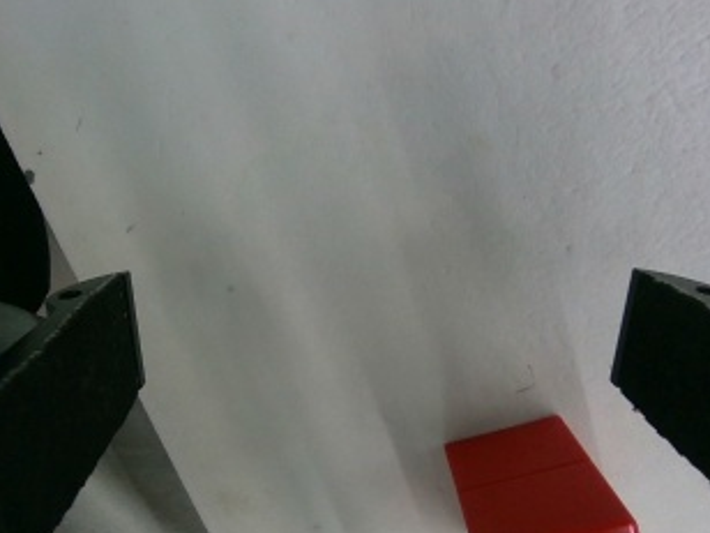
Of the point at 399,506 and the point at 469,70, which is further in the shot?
the point at 399,506

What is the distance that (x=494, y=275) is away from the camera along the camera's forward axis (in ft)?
0.41

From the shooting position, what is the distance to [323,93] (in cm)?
11.2

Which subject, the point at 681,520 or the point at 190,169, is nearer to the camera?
the point at 190,169

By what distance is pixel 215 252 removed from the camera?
0.12 meters

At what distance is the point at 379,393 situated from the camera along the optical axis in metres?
0.13

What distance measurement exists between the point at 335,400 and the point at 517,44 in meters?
0.09

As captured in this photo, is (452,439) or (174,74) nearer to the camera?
(174,74)

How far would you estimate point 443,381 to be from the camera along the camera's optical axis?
5.11 inches

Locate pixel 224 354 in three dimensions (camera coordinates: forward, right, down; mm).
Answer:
(125, -33, 22)

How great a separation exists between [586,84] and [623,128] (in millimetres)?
13

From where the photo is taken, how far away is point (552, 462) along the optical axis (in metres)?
0.12

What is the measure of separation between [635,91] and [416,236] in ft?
0.19

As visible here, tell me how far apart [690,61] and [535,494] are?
10.0cm

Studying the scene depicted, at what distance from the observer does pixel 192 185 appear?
115 mm

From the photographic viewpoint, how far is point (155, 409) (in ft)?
0.42

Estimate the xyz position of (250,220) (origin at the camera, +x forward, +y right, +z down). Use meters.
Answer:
(0.118, -0.025, -0.011)

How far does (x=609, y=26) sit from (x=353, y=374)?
9.8 centimetres

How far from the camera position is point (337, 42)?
109mm

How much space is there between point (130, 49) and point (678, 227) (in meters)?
0.13

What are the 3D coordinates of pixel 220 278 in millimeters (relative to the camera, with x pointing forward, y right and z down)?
(120, -33, 3)
